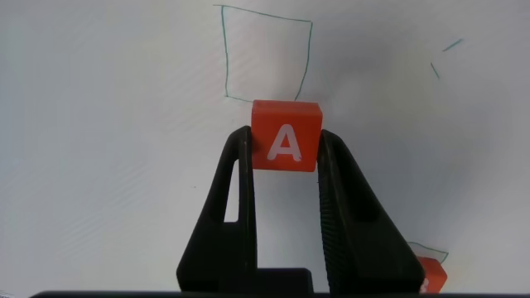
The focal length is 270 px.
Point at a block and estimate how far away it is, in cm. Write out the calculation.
Position in the image: (286, 125)
Edge pixels: (284, 169), (287, 101)
Size in pixels = √((287 - 284)² + (169 - 101)²) = 68 px
True size ≈ 3.1 cm
Distance = focal length · true size / size in pixels = 270 · 3.1 / 68 = 12.3 cm
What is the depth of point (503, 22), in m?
0.131
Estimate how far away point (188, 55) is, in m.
0.151
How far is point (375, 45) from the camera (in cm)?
14.1
